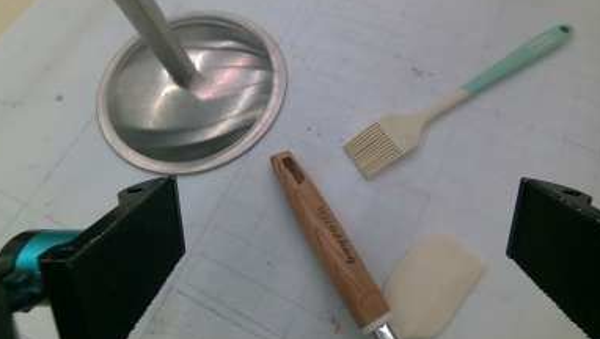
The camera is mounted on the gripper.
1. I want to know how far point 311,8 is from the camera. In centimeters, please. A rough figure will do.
29
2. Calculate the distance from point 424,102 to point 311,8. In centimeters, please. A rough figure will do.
13
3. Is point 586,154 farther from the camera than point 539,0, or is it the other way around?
point 539,0
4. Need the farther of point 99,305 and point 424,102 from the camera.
point 424,102
